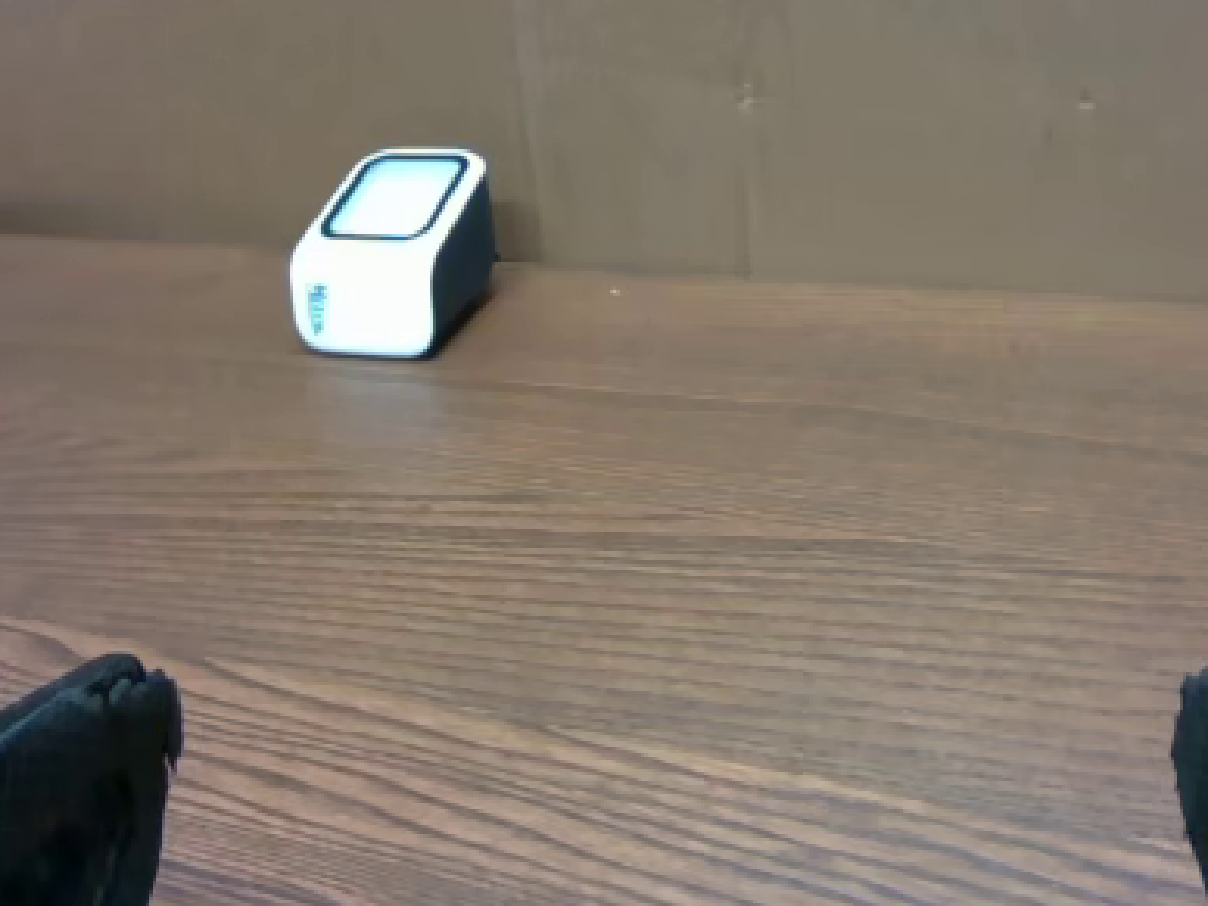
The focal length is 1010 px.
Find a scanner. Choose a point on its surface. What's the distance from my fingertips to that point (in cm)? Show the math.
Where the fingertips would meet: at (692, 712), depth ≈ 9.5 cm
Scanner: at (387, 253), depth ≈ 55.7 cm
Forward = object depth - fingertip depth = 55.7 - 9.5 = 46.2 cm
Right of the fingertips ≈ -16.9 cm
Down from the fingertips ≈ -8.3 cm
Total distance = sqrt(forward^2 + right^2 + down^2) = sqrt(46.2^2 + (-16.9)^2 + (-8.3)^2) = 49.9 cm
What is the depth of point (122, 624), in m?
0.39
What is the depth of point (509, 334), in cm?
59.5
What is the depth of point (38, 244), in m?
0.80
